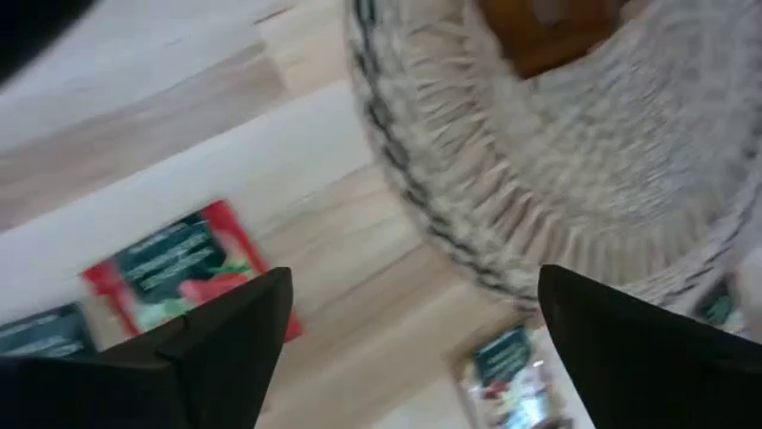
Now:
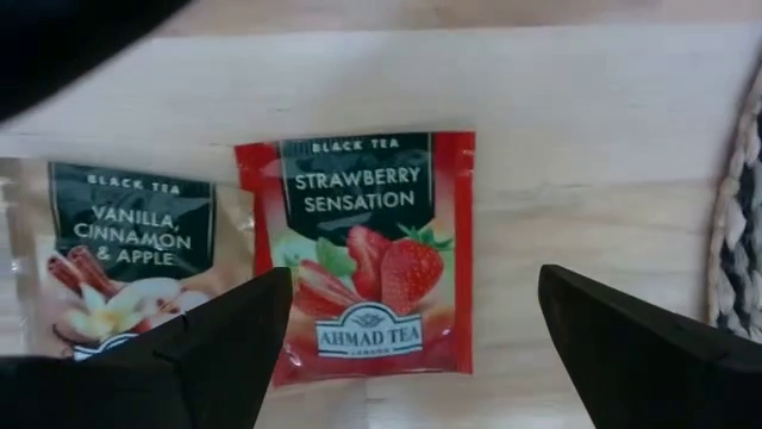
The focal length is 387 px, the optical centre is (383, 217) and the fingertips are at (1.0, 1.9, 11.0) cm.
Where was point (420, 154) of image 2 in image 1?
[201, 224]
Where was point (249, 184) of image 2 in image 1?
[102, 290]
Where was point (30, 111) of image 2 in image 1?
out of view
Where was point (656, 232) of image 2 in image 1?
[365, 201]
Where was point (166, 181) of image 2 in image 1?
[43, 315]
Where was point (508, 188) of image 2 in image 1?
[264, 219]
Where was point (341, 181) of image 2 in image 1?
[159, 261]
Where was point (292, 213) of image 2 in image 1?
[139, 294]
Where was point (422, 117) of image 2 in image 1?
[190, 204]
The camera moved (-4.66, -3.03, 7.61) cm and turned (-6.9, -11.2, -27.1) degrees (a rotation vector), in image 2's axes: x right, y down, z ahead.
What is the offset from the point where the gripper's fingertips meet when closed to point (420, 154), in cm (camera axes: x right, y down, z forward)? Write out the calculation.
Match in image 1: (201, 224)
Lens distortion: small
Corrected for the turn = (201, 224) rotated by (6.9, 11.2, 27.1) degrees = (308, 117)
Shift in x = 308 - 420 = -112 px
Pixels from centre = 308 - 383 = -75 px
Depth = (focal length × move right - pixels from centre × move ahead) / shift = (387 × (-4.66) - (-75) × 7.61) / (-112) = (-1803.42 - (-570.75)) / (-112) = -1232.67 / (-112) = 11.0 cm
Right of the camera = (x - centre x) × depth / focal length = (420 - 383) × 11.0 / 387 = 1.1 cm
Down from the camera = (y - centre y) × depth / focal length = (154 - 217) × 11.0 / 387 = -1.8 cm
Offset = (right, down, depth) - fingertips = (1.1, -1.8, 11.0) - (1.0, 1.9, 11.0) = (0.1, -3.7, 0.0) cm
Between the fingers? no
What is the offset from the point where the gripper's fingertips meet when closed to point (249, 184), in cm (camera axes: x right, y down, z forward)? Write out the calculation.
Match in image 1: (102, 290)
Lens distortion: small
Corrected for the turn = (102, 290) rotated by (6.9, 11.2, 27.1) degrees = (210, 134)
Shift in y = 134 - 184 = -50 px
Pixels from centre = 134 - 217 = -83 px
Depth = (focal length × move down - pixels from centre × move ahead) / shift = (387 × (-3.03) - (-83) × 7.61) / (-50) = (-1172.61 - (-631.63)) / (-50) = -540.98 / (-50) = 10.8 cm
Right of the camera = (x - centre x) × depth / focal length = (249 - 383) × 10.8 / 387 = -3.7 cm
Down from the camera = (y - centre y) × depth / focal length = (184 - 217) × 10.8 / 387 = -0.9 cm
Offset = (right, down, depth) - fingertips = (-3.7, -0.9, 10.8) - (1.0, 1.9, 11.0) = (-4.7, -2.8, -0.2) cm
Between the fingers? no
